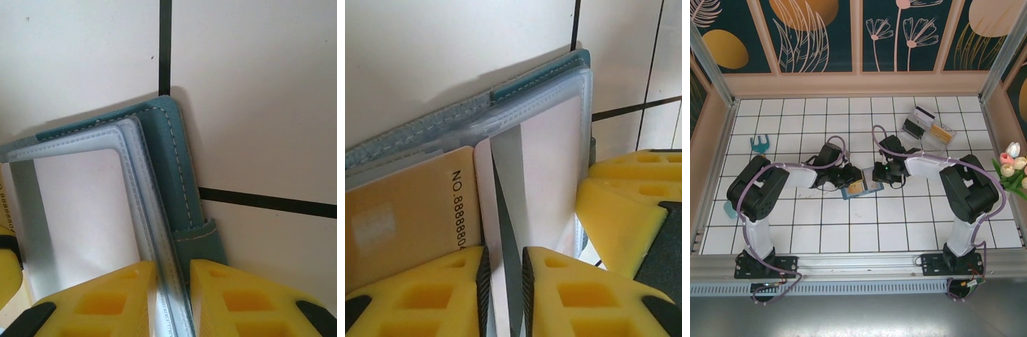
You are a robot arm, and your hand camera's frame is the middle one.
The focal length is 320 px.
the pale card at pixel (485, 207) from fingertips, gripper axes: left: 0.2 in; up: 0.7 in; forward: 0.0 in
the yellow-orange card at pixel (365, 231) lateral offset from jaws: left: 1.1 in
